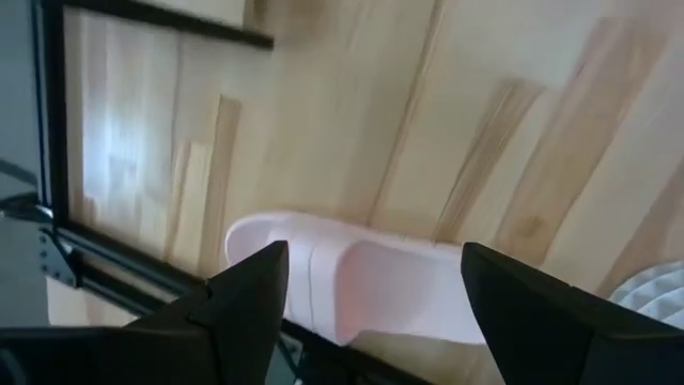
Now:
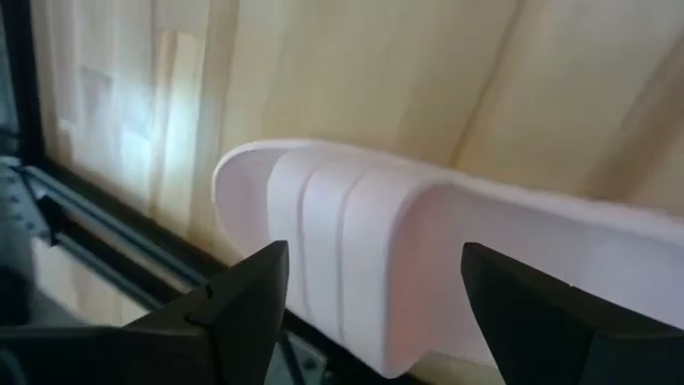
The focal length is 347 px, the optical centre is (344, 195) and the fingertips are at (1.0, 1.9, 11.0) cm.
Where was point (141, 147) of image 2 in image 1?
[159, 212]
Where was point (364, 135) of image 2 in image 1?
[320, 203]
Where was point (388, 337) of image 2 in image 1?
[338, 320]
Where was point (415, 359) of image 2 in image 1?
[356, 333]
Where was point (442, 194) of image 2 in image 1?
[363, 244]
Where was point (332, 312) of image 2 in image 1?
[307, 312]
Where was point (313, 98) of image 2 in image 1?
[288, 185]
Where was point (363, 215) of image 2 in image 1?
[321, 259]
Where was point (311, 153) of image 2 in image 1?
[291, 223]
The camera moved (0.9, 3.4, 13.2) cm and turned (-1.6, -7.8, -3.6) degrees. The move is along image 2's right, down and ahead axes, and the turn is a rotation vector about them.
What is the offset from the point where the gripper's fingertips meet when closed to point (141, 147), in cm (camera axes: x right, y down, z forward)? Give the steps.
Same point in image 1: (159, 212)
Lens distortion: small
Without the rotation = (159, 212) rotated by (1.6, 7.8, 3.6) degrees = (216, 192)
Shift in x = 216 - 141 = 75 px
Pixels from centre = 216 - 344 = -128 px
Depth = (focal length * move right - pixels from centre * move ahead) / shift = (347 * 0.9 - (-128) * 13.2) / 75 = (312.3 - (-1689.6)) / 75 = 2001.9 / 75 = 26.7 cm
Right of the camera ≈ -15.8 cm
Down from the camera ≈ -3.8 cm
From the fingertips = (right, down, depth) - fingertips = (-15.8, -3.8, 26.7) - (1.0, 1.9, 11.0) = (-16.8, -5.7, 15.7) cm
If I closed now, would that point be between the fingertips? no
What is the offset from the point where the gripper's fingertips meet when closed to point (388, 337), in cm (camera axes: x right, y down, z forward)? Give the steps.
Same point in image 1: (338, 320)
Lens distortion: small
Without the rotation = (338, 320) rotated by (1.6, 7.8, 3.6) degrees = (378, 311)
Shift in y = 311 - 337 = -26 px
Pixels from centre = 311 - 195 = 116 px
Depth = (focal length * move down - pixels from centre * move ahead) / shift = (347 * 3.4 - 116 * 13.2) / (-26) = (1179.8 - 1531.2) / (-26) = -351.4 / (-26) = 13.5 cm
Right of the camera = (x - centre x) * depth / focal length = (388 - 344) * 13.5 / 347 = 1.7 cm
Down from the camera = (y - centre y) * depth / focal length = (337 - 195) * 13.5 / 347 = 5.5 cm
From the fingertips = (right, down, depth) - fingertips = (1.7, 5.5, 13.5) - (1.0, 1.9, 11.0) = (0.7, 3.6, 2.5) cm
If I closed now, would that point be between the fingertips? no
